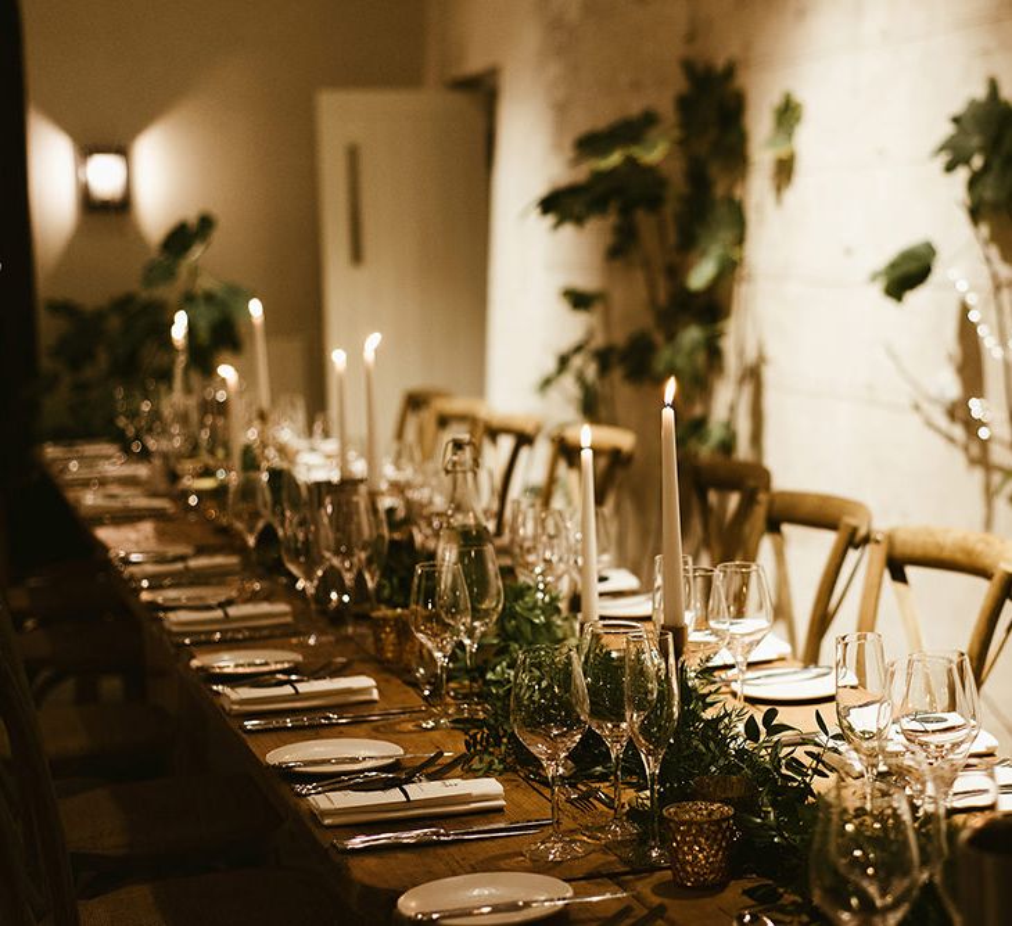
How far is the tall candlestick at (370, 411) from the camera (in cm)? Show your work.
Endpoints: (373, 332), (371, 488)
Actual size ≈ 31.9 cm
Size in pixels = √((373 - 371)² + (488 - 332)²) = 156 px
Focal length ≈ 1560 px
Distance = focal length · actual size / size in pixels = 1560 · 31.9 / 156 = 319.0 cm
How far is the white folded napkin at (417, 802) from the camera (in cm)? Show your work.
Endpoints: (311, 811), (504, 791)
Actual size ≈ 21.3 cm
Size in pixels = √((504 - 311)² + (811 - 791)²) = 194 px
Distance = focal length · actual size / size in pixels = 1560 · 21.3 / 194 = 171.3 cm
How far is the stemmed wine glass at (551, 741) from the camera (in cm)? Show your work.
Endpoints: (544, 645), (559, 863)
Actual size ≈ 22.3 cm
Size in pixels = √((559 - 544)² + (863 - 645)²) = 219 px
Distance = focal length · actual size / size in pixels = 1560 · 22.3 / 219 = 158.8 cm
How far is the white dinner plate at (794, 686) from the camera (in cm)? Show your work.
Endpoints: (743, 687), (835, 684)
Actual size ≈ 13.4 cm
Size in pixels = √((835 - 743)² + (687 - 684)²) = 92 px
Distance = focal length · actual size / size in pixels = 1560 · 13.4 / 92 = 227.2 cm
